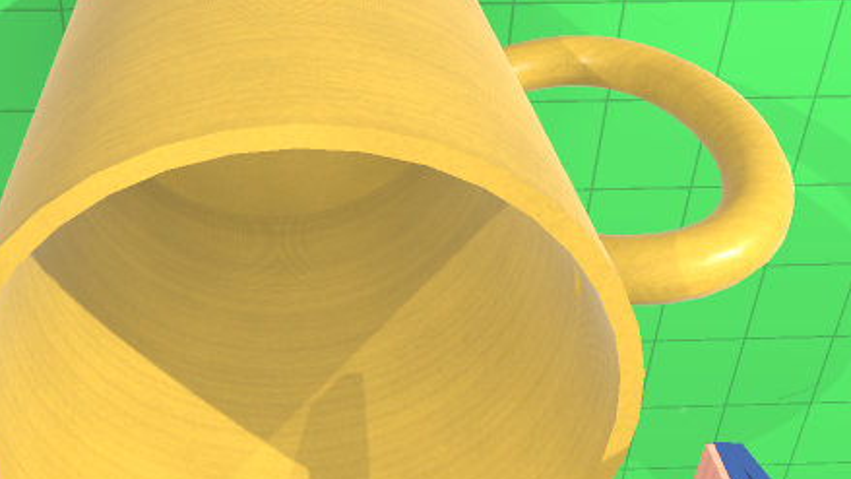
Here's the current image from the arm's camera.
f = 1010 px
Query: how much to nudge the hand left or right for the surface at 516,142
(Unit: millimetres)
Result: 20 to the right
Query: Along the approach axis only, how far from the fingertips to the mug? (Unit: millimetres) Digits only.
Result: 82
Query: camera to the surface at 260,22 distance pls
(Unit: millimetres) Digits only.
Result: 130
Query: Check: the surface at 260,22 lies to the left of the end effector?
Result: yes
